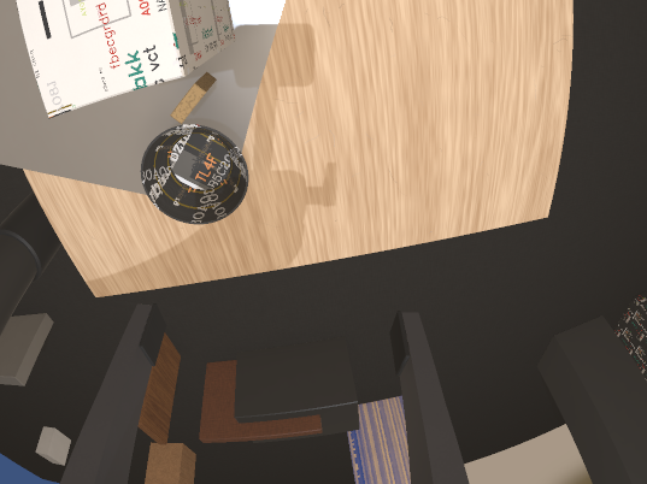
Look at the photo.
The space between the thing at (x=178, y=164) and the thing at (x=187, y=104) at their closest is 0.5cm.
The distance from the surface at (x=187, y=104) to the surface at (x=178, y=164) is 9.0cm.
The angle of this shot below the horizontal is 53 degrees.
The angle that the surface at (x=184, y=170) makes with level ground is 0 degrees.
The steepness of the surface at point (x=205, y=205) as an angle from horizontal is 61 degrees.
